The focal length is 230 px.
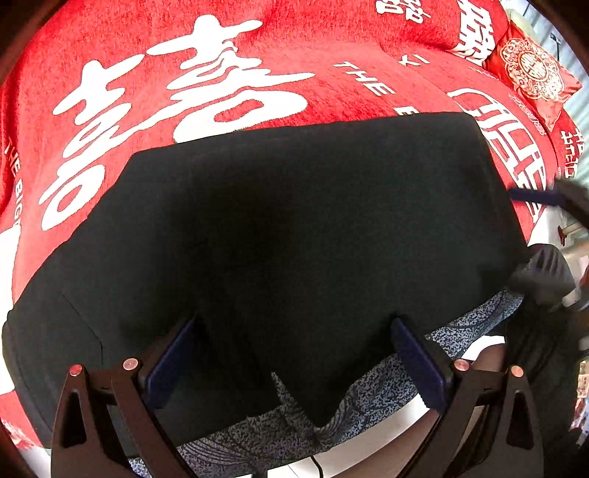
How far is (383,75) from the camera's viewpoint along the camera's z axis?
0.22 m

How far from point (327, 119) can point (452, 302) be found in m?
0.17

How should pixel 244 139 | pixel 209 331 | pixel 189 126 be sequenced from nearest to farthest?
pixel 209 331, pixel 244 139, pixel 189 126

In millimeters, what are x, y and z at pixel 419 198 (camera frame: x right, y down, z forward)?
(69, -29, 112)

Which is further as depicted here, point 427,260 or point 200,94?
point 200,94

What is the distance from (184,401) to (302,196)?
0.382 ft

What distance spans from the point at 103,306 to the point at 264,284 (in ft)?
0.29

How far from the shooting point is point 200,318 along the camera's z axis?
92 millimetres

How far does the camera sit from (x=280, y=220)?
0.332 ft

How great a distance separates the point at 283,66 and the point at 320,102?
0.10m

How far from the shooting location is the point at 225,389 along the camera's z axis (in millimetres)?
87

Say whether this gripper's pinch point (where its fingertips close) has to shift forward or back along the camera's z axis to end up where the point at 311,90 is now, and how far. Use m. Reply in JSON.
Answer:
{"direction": "forward", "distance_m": 0.056}

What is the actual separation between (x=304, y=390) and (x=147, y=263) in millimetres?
96

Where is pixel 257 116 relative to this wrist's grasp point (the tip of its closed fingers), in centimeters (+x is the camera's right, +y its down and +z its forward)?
(-3.2, -14.8, 3.5)

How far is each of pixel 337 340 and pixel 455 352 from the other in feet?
0.26

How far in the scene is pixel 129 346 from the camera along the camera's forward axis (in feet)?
0.28

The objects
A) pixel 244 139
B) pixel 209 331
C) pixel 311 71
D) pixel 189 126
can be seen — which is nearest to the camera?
pixel 209 331

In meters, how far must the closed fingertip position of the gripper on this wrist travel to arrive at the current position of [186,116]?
0.20

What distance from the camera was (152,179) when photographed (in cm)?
10.5

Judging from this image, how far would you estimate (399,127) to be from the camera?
121mm

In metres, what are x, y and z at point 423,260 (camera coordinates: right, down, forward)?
(0.068, 0.006, 0.108)

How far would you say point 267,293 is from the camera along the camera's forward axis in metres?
0.10

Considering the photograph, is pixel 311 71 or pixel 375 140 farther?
pixel 311 71

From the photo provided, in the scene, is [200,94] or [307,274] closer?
[307,274]

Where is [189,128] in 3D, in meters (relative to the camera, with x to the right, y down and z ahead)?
(-0.093, -0.107, 0.162)

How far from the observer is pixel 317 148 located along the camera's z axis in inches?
4.36

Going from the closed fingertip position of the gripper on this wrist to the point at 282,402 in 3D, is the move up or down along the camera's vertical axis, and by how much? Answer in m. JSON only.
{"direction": "down", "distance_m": 0.036}
